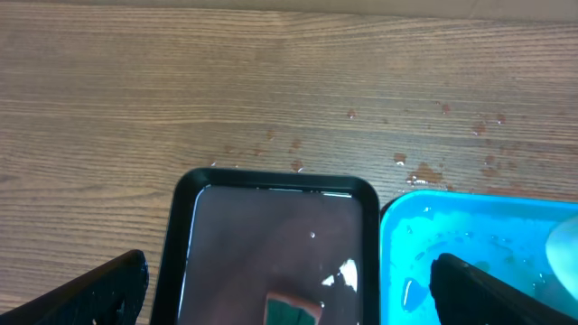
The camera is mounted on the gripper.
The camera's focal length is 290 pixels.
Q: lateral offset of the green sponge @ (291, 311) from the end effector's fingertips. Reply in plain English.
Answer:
It's 2 mm to the right.
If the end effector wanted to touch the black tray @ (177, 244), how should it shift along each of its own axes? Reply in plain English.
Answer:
Go 105 mm to the left, 117 mm down and 142 mm forward.
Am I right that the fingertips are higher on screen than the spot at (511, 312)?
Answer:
Yes.
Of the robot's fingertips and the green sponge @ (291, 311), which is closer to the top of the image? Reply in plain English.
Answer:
The robot's fingertips are nearer the top of the image than the green sponge @ (291, 311).
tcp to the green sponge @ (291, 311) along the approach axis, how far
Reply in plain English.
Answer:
The green sponge @ (291, 311) is 92 mm ahead.
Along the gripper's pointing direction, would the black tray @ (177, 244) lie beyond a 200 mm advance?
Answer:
No
